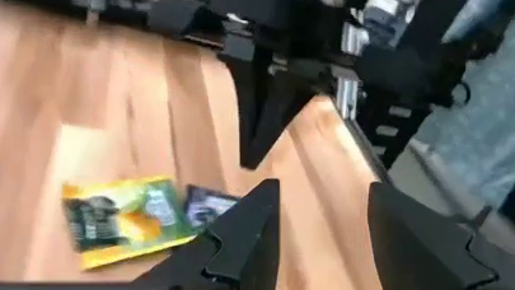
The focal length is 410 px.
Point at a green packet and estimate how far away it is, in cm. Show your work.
Pixel: (127, 218)
Endpoints: (70, 228), (180, 199)
Apparent span = sqrt((180 - 70)**2 + (228 - 199)**2) = 114 px
True span ~ 7.5 cm
Depth = focal length * true span / apparent span = 410 * 7.5 / 114 = 27.0 cm
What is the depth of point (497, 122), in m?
2.27
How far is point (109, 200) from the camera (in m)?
0.28
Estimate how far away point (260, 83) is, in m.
0.28
